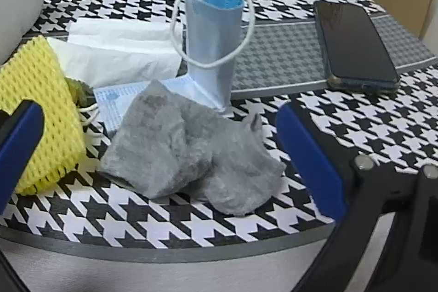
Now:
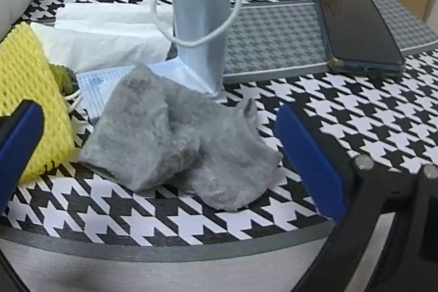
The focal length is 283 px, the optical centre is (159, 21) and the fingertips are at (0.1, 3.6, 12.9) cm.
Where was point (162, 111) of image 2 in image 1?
[180, 126]
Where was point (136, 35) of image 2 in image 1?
[148, 52]
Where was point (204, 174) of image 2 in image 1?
[215, 183]
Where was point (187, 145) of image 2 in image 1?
[201, 157]
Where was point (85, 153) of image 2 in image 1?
[104, 164]
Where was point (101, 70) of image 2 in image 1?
[117, 85]
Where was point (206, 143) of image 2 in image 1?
[216, 155]
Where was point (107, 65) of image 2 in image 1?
[122, 81]
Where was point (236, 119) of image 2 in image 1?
[244, 133]
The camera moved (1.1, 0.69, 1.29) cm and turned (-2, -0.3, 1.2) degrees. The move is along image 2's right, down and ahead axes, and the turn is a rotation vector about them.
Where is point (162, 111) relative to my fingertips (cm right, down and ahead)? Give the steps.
Match in image 1: (180, 126)
Lens distortion: small
Corrected for the turn = (180, 126) rotated by (2, 0.3, -1.2) degrees = (183, 114)
Shift in x = 183 - 162 = 21 px
Pixels from centre = 183 - 159 = 24 px
Depth = (focal length * move right - pixels from centre * move ahead) / shift = (283 * 1.1 - 24 * 1.29) / 21 = (311.3 - 30.96) / 21 = 280.34 / 21 = 13.3 cm
Right of the camera ≈ 0.2 cm
Down from the camera ≈ 4.4 cm
From the fingertips = (right, down, depth) - fingertips = (0.2, 4.4, 13.3) - (0.1, 3.6, 12.9) = (0.1, 0.8, 0.4) cm
Between the fingers? yes
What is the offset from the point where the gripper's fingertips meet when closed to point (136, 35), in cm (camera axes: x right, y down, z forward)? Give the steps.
Match in image 1: (148, 52)
Lens distortion: small
Corrected for the turn = (148, 52) rotated by (2, 0.3, -1.2) degrees = (150, 42)
Shift in x = 150 - 136 = 14 px
Pixels from centre = 150 - 159 = -9 px
Depth = (focal length * move right - pixels from centre * move ahead) / shift = (283 * 1.1 - (-9) * 1.29) / 14 = (311.3 - (-11.61)) / 14 = 322.91 / 14 = 23.1 cm
Right of the camera = (x - centre x) * depth / focal length = (136 - 159) * 23.1 / 283 = -1.9 cm
Down from the camera = (y - centre y) * depth / focal length = (35 - 21) * 23.1 / 283 = 1.1 cm
From the fingertips = (right, down, depth) - fingertips = (-1.9, 1.1, 23.1) - (0.1, 3.6, 12.9) = (-2.0, -2.5, 10.2) cm
Between the fingers? no
